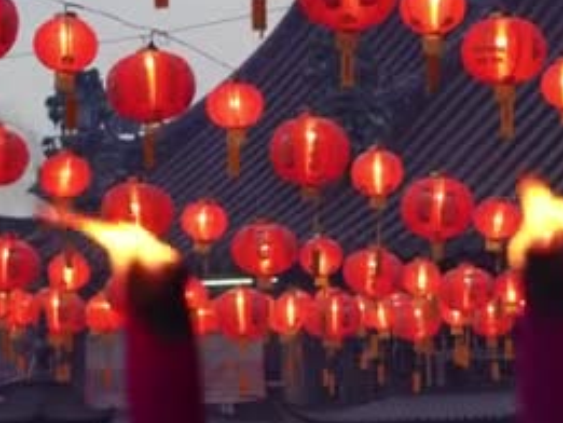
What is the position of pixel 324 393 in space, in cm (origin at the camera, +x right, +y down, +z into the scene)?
(49, 207, 2286)

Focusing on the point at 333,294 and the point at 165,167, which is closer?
the point at 333,294

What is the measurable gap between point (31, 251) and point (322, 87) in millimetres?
8523

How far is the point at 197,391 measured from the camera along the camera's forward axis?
1.26 meters

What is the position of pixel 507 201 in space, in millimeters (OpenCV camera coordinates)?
(2024, -87, 18027)

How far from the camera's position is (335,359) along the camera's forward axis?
22.9 m

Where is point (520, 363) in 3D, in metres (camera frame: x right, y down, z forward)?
(0.15, 0.10, 1.29)

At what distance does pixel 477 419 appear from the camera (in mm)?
20762

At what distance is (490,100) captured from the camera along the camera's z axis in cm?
2374

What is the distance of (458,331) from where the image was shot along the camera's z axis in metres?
20.0

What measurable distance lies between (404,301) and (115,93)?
24.6 feet

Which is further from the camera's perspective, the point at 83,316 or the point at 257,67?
the point at 257,67

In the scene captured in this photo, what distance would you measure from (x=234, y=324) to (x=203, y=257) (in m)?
3.40

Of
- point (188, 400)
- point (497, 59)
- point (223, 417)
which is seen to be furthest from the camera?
point (223, 417)

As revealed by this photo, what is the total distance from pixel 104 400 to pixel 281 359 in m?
2.42

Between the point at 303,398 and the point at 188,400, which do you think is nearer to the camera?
the point at 188,400

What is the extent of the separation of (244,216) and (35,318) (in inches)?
171

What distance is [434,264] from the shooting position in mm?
18352

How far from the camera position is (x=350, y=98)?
78.3ft

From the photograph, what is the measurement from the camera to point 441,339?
2252 centimetres

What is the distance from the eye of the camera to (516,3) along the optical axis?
24352mm

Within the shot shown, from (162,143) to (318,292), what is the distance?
19.1 ft

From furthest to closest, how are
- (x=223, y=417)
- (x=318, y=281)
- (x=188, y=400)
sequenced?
(x=223, y=417) > (x=318, y=281) > (x=188, y=400)
